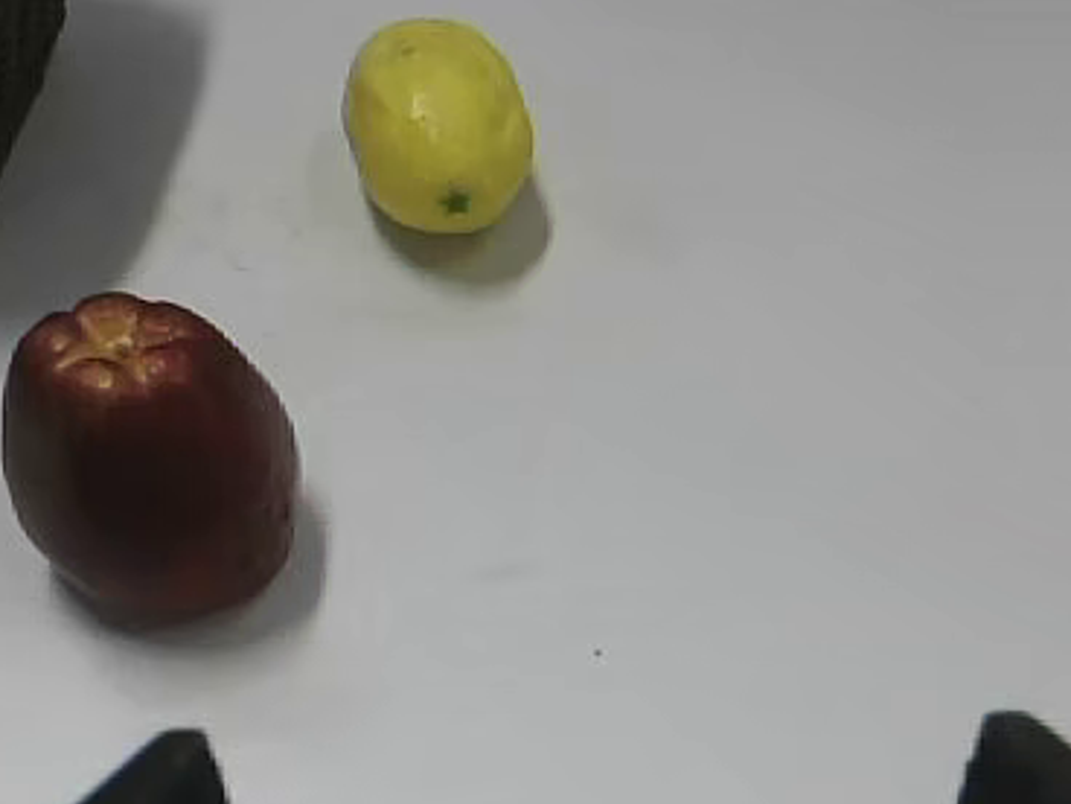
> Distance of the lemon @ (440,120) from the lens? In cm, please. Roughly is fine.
~46 cm
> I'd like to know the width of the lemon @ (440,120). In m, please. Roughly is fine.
~0.06 m
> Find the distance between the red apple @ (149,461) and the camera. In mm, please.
~343 mm
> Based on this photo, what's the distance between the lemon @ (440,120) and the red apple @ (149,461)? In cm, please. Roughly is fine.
~17 cm
